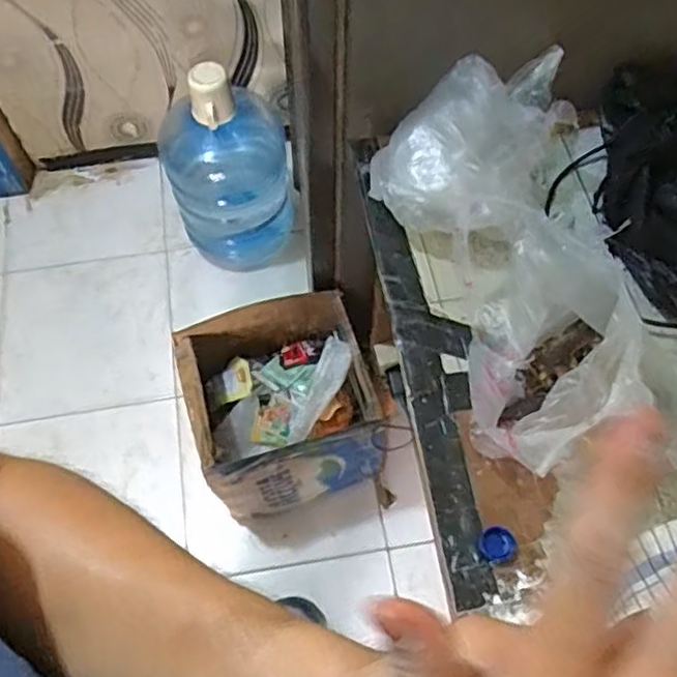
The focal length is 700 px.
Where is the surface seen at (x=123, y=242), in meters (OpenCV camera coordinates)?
(-0.529, -0.236, 1.711)

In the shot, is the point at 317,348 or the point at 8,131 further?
the point at 8,131

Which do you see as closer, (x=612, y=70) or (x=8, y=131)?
(x=612, y=70)

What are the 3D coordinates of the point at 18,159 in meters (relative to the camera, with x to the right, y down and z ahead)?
(-0.786, -0.438, 1.706)

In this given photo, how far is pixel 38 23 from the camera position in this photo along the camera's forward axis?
4.733ft

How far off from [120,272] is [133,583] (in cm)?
147.0

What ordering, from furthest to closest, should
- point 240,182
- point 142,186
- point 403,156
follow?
point 142,186
point 240,182
point 403,156

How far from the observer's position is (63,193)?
1.767m

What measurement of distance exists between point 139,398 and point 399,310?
0.914 meters

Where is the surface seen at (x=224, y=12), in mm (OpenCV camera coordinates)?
(-239, -681, 1454)

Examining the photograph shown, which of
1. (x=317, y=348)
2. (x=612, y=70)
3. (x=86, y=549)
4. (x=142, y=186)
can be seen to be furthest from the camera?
(x=142, y=186)

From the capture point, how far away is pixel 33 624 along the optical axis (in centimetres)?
33.5

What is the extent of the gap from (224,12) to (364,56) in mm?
713

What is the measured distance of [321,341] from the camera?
1352 mm

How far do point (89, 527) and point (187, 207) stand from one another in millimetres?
1243

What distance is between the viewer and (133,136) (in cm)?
173.9

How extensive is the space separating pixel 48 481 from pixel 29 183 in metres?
1.630

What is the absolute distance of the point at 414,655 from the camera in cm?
18.9

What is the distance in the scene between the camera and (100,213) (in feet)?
5.724

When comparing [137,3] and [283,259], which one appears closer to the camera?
[137,3]

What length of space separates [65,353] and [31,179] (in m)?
0.503

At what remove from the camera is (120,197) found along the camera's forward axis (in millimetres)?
1752

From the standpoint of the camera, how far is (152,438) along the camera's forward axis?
1.471m
